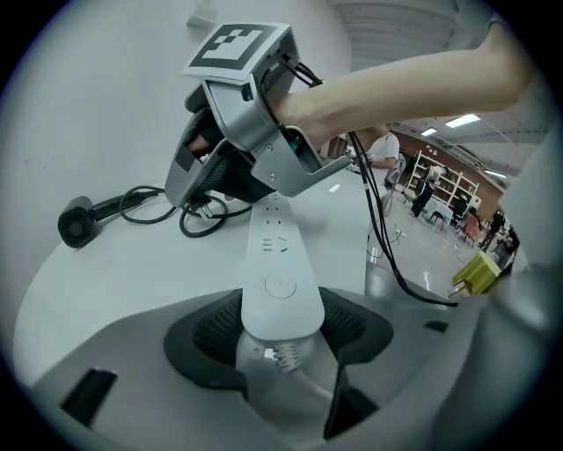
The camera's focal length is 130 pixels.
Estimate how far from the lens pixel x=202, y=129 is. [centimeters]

Maybe 8.9 cm.

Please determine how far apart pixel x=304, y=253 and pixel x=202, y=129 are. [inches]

They're about 5.4 in apart.

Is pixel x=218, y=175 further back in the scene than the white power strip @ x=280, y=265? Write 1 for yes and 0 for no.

1

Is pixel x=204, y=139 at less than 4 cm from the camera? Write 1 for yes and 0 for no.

0

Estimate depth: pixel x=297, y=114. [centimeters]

The depth is 9.7 cm.

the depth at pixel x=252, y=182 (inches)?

About 6.0 in from the camera.

